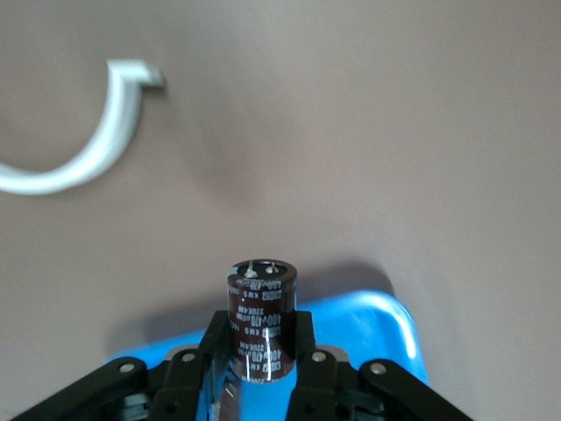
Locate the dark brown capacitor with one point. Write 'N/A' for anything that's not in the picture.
(262,317)
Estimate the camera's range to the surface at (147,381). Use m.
approximately 0.112 metres
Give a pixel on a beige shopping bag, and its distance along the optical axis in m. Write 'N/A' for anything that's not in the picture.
N/A
